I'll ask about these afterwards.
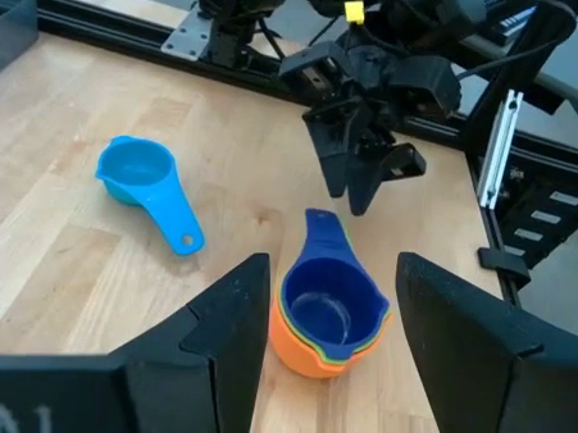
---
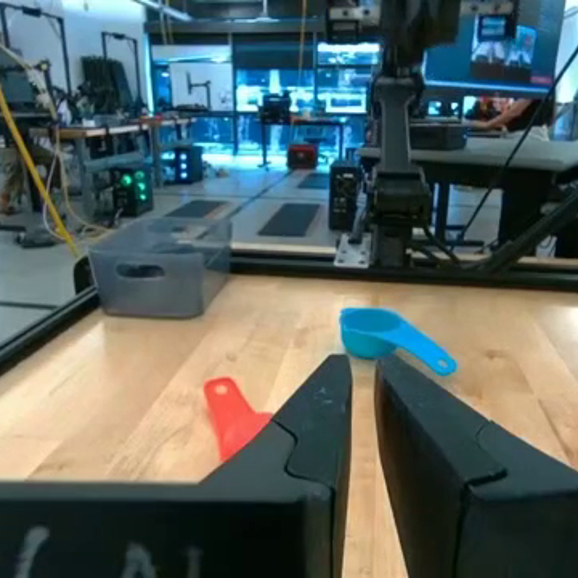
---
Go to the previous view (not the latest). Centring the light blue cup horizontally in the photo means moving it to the right.
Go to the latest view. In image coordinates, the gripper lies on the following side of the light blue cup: left.
